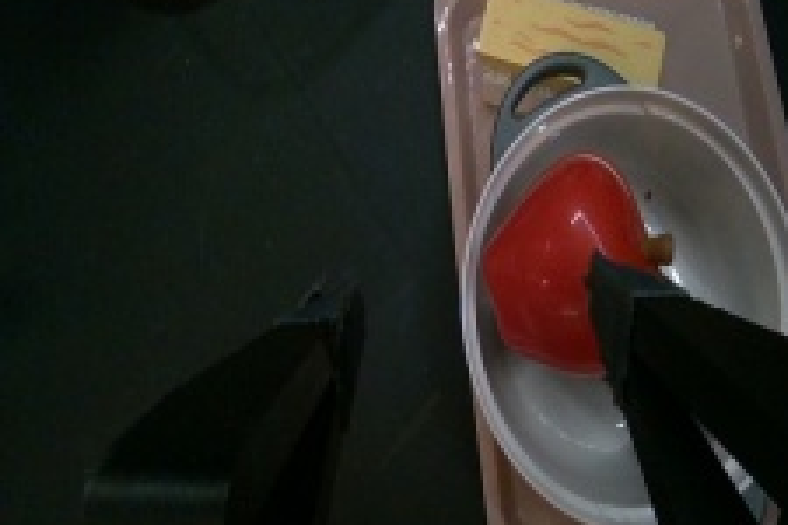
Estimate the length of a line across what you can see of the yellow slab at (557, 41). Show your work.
Real size ≈ 7.5 cm
Edges: (482, 22), (659, 67)
Size in the image = √((659 - 482)² + (67 - 22)²) = 183 px
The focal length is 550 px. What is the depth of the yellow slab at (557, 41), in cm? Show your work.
Depth = focal length × real size / size in the image = 550 × 7.5 / 183 = 22.5 cm
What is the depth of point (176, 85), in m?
0.291
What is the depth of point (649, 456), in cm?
11.5
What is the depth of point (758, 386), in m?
0.082
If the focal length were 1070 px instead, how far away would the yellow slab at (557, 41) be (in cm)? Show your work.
Depth = focal length × real size / size in the image = 1070 × 7.5 / 183 = 43.9 cm
